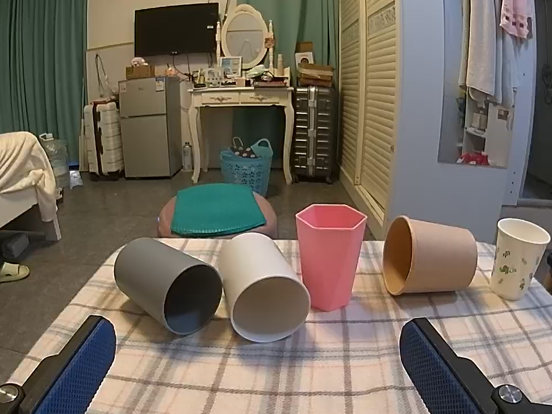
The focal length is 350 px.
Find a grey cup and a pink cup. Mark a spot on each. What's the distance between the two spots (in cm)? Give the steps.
Grey cup: at (144, 268), depth ≈ 31.3 cm
Pink cup: at (330, 230), depth ≈ 30.8 cm
Difference across the image ≈ 17.4 cm
Depth difference = 31.3 - 30.8 = 0.5 cm
Distance = √(difference across the image² + depth difference²) = √(17.4² + 0.5²) = 17.4 cm
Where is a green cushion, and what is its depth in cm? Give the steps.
Position in the image: (213, 209)
Opposite edges: (173, 215), (257, 204)
Span in pixels = √((257 - 173)² + (215 - 204)²) = 85 px
Real span ≈ 18.5 cm
Distance = focal length × real span / span in pixels = 350 × 18.5 / 85 = 76.2 cm
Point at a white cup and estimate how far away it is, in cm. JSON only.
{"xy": [523, 243], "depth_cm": 30.1}
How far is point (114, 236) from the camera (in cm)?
174.5
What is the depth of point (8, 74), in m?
2.72
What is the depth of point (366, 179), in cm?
199.4
